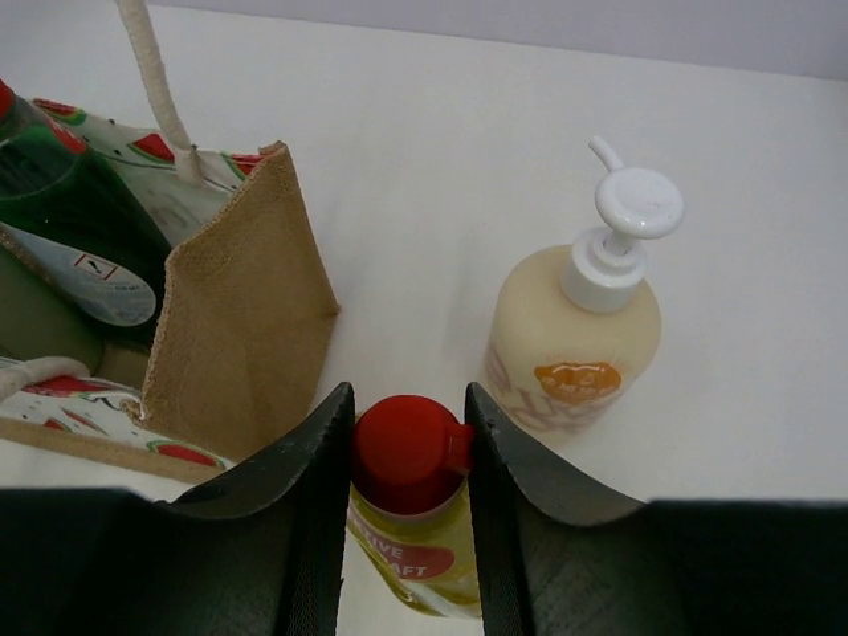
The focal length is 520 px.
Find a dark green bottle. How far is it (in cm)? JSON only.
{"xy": [69, 211], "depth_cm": 22.9}
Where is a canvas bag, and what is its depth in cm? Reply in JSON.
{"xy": [248, 308], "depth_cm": 24.7}
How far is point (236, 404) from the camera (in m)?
0.241
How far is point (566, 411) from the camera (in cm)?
25.9
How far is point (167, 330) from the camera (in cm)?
18.8
